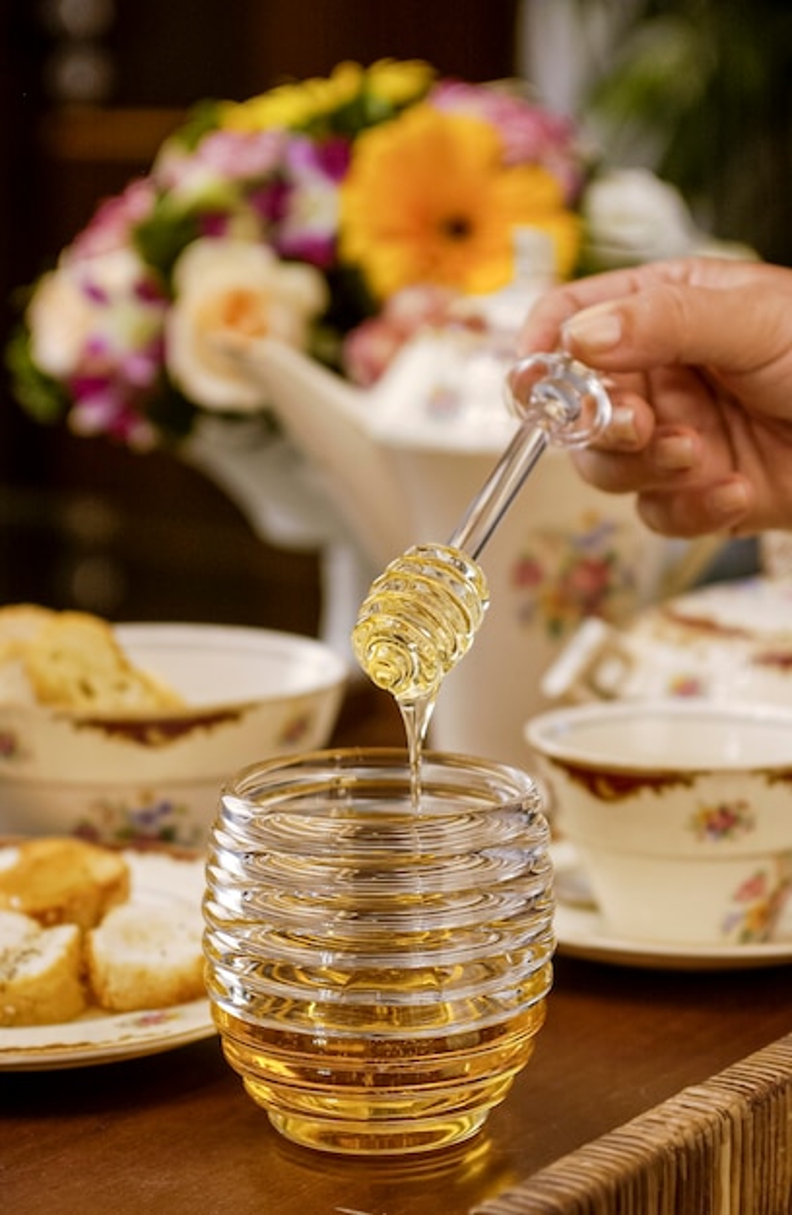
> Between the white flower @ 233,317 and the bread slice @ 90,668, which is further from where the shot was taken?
The white flower
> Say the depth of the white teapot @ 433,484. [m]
Around 1.091 metres
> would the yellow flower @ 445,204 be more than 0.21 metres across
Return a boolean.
False
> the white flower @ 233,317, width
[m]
Around 0.067 metres
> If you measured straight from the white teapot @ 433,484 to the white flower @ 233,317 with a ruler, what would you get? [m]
Around 0.213 metres
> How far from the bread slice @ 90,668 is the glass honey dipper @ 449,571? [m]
Around 0.263 metres
